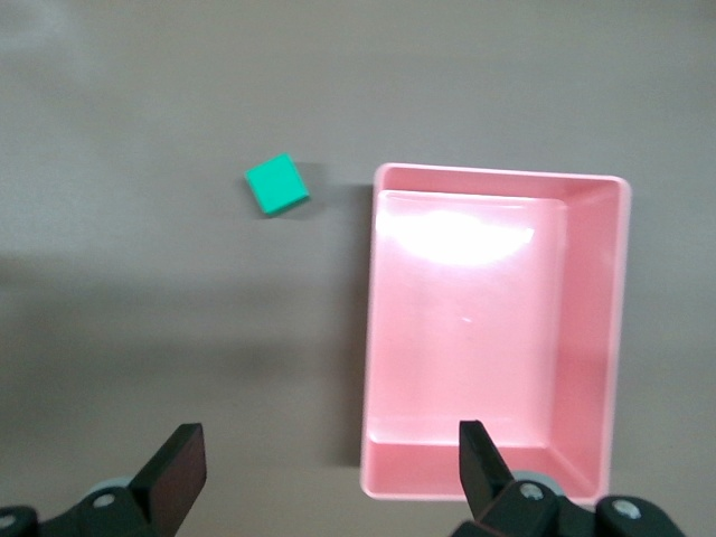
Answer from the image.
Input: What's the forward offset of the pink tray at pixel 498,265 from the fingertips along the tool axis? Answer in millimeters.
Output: approximately 347 millimeters
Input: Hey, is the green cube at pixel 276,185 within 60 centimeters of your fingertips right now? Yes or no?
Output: yes
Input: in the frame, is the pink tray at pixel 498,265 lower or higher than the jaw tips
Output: higher
